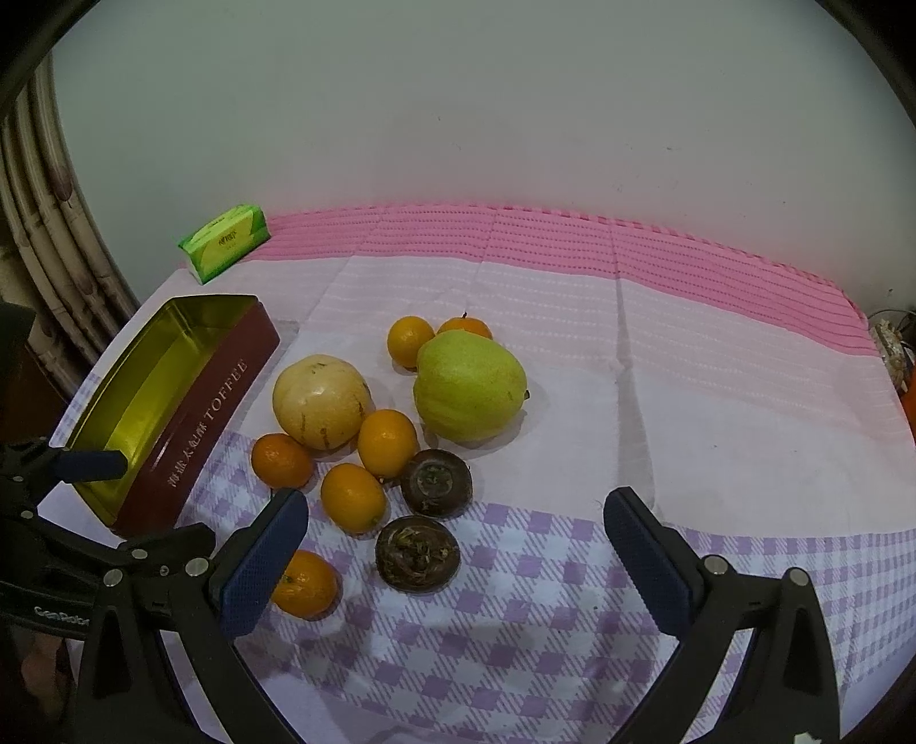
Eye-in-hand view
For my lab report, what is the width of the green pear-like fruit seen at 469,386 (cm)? The green pear-like fruit seen at 469,386: about 6.0cm.
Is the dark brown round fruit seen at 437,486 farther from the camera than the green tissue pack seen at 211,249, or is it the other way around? The more distant is the green tissue pack.
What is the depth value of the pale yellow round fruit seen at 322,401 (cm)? Around 19.3cm.
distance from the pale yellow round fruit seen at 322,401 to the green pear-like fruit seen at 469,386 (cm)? It comes to 8.5cm.
